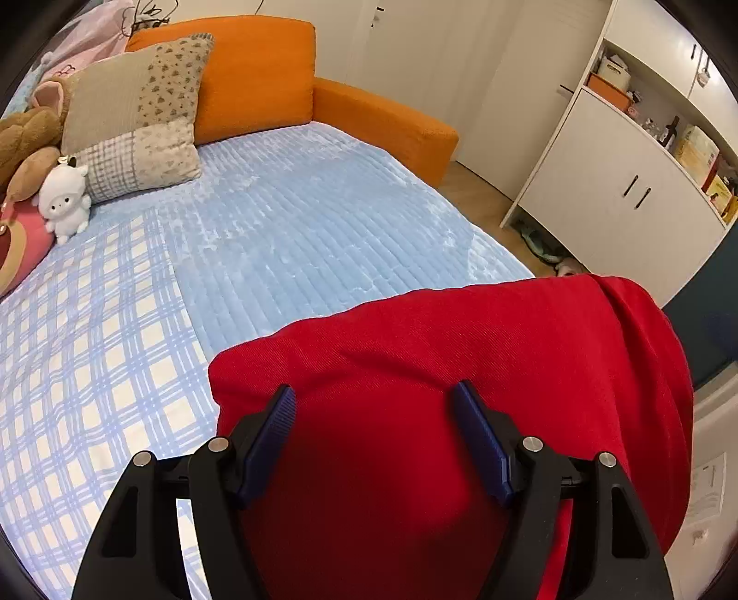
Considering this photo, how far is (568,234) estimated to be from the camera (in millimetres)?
1141

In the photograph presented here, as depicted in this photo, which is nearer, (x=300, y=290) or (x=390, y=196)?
(x=300, y=290)

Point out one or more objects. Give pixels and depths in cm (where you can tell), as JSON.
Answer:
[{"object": "orange backrest", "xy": [258, 74]}, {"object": "red garment", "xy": [415, 431], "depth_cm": 10.2}, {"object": "blue bedspread", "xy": [323, 231], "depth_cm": 39.6}]

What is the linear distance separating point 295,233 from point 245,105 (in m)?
0.507

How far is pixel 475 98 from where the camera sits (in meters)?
1.452

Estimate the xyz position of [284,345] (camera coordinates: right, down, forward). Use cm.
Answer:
(-3.9, 1.2, 12.4)

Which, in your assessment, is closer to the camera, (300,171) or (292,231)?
(292,231)

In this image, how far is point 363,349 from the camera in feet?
0.399

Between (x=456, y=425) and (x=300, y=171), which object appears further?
(x=300, y=171)

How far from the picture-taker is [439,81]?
1.331 m

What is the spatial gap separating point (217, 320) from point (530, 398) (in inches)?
11.69

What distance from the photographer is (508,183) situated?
1688 mm

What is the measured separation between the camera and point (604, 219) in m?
0.939

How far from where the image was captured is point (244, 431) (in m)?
0.081

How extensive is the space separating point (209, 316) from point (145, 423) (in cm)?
14.0

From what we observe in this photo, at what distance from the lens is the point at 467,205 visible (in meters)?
1.488

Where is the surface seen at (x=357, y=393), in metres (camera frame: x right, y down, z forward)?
(-0.006, 0.031, 0.114)

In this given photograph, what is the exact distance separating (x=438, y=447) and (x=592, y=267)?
1513 millimetres
